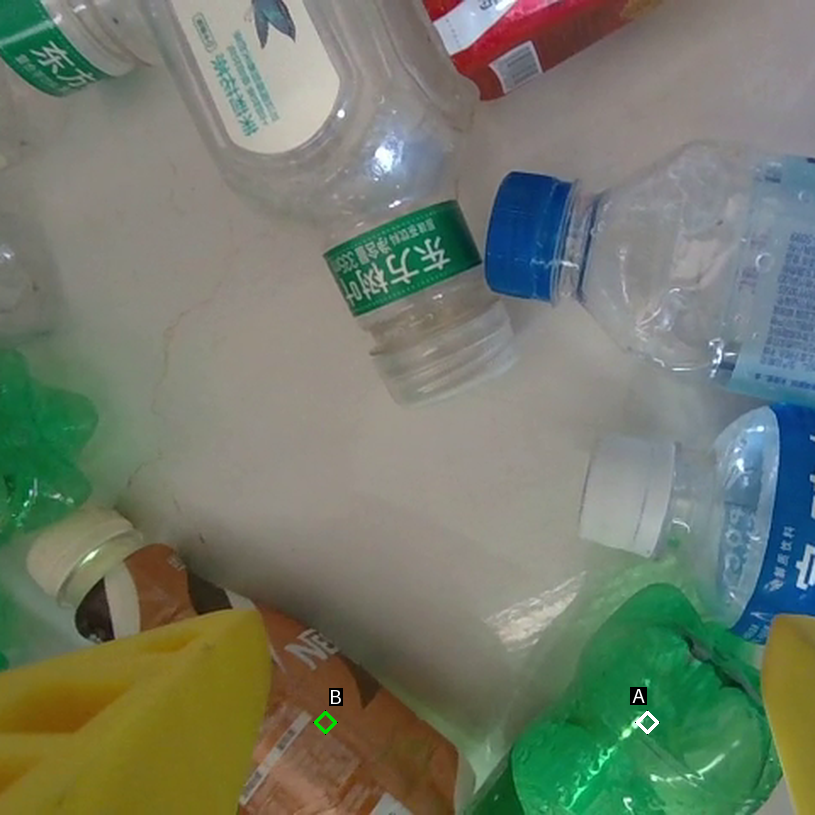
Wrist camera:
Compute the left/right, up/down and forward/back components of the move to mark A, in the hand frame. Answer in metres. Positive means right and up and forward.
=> 0.035, -0.081, 0.051
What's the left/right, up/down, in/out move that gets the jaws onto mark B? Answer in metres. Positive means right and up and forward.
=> -0.055, -0.097, 0.063
